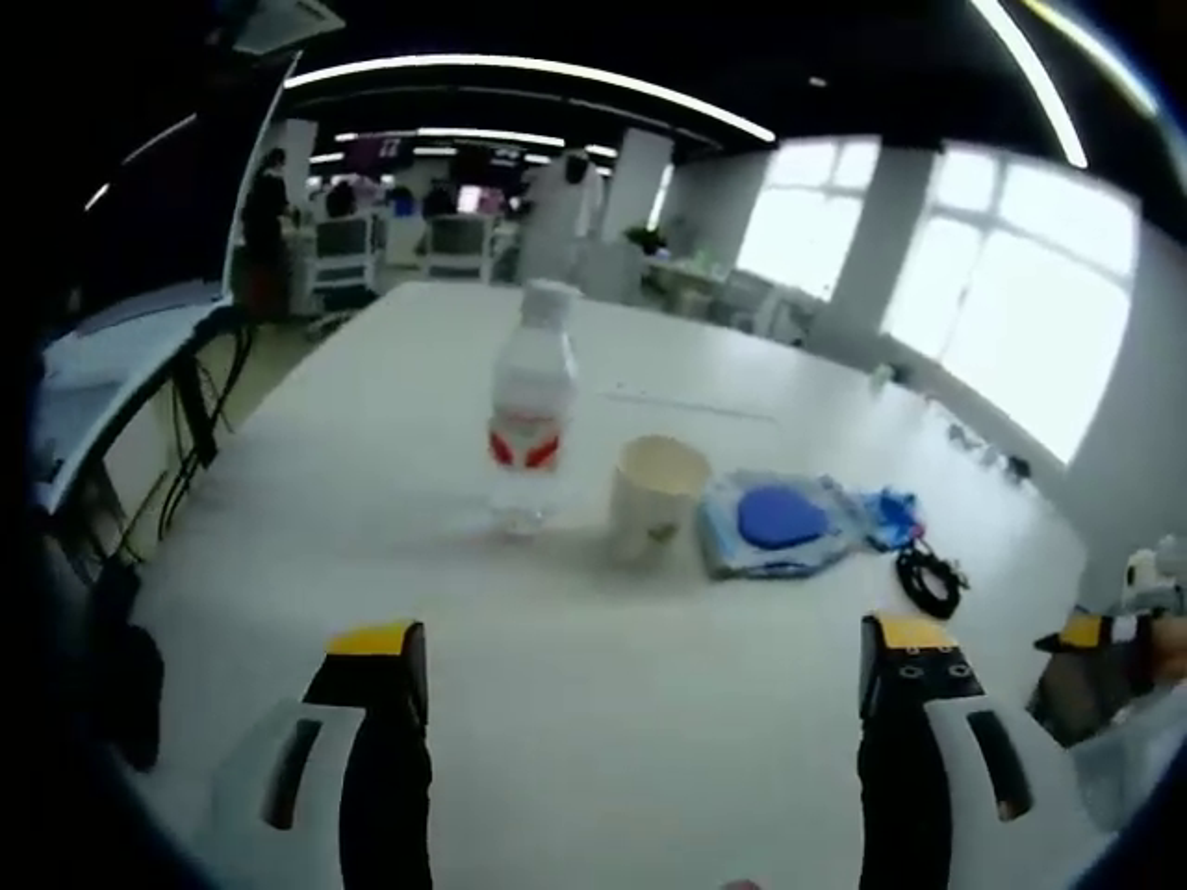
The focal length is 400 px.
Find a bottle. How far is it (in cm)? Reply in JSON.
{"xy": [533, 388], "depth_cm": 22.0}
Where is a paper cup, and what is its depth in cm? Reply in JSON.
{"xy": [661, 473], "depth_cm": 25.7}
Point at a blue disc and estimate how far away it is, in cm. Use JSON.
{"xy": [776, 518], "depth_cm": 36.1}
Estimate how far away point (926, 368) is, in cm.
209.5
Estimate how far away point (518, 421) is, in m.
0.23
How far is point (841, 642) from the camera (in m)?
0.26
